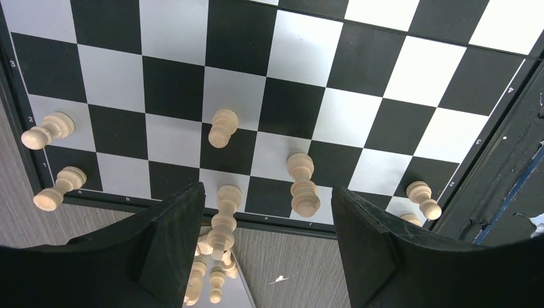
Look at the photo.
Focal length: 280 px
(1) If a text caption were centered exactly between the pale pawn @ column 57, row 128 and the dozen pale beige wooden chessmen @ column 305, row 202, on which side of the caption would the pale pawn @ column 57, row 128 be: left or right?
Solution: left
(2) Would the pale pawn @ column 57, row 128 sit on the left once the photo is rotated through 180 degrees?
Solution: no
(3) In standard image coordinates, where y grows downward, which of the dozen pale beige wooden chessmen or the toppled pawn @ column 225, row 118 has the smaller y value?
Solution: the toppled pawn
